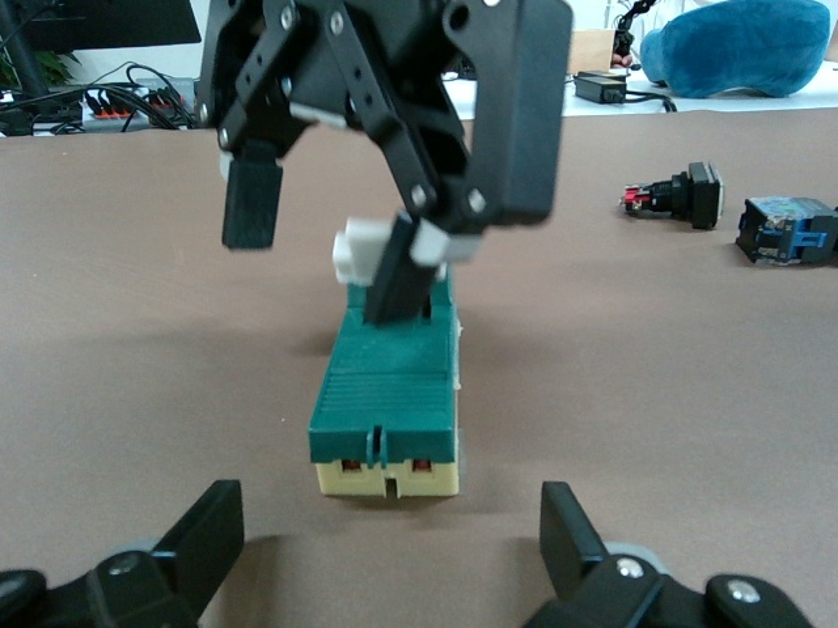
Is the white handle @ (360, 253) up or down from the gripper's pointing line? up
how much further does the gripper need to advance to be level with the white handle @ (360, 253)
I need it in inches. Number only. 0.9
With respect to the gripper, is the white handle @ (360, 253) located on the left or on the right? left
